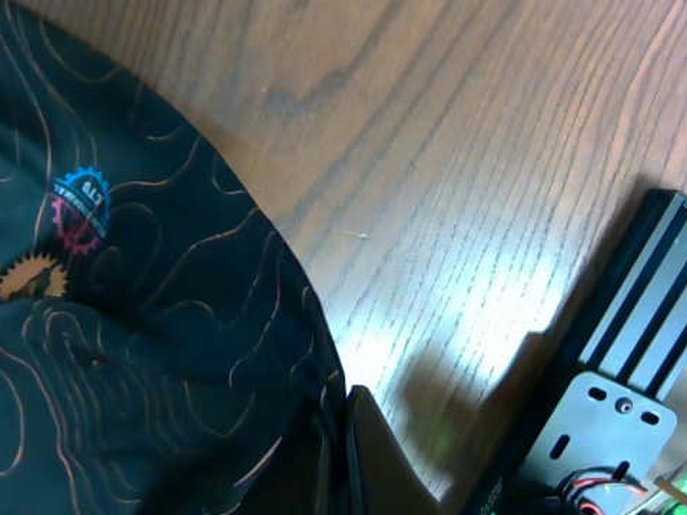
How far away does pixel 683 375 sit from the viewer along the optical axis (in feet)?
0.916

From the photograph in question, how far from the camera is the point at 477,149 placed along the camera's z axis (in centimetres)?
24.4

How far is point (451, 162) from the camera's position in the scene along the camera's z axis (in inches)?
9.61

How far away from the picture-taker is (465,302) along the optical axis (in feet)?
0.852

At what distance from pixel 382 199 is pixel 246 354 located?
4.32 inches

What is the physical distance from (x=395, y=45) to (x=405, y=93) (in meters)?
0.024

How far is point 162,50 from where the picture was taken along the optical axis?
0.726 ft

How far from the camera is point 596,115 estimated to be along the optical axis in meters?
0.246

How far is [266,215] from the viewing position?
0.241 m

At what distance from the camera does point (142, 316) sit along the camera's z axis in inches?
9.35

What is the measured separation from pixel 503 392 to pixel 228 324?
0.162 meters

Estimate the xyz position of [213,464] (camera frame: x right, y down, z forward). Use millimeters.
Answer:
(-75, 119, 265)

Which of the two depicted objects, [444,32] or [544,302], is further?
[544,302]

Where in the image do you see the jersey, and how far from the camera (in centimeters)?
(96, 329), 23.8 centimeters

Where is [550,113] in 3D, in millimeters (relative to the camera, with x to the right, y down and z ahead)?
(108, -75, 244)

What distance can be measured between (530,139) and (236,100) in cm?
15.3

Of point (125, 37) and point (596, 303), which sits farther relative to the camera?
point (596, 303)

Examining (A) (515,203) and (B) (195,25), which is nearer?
(B) (195,25)
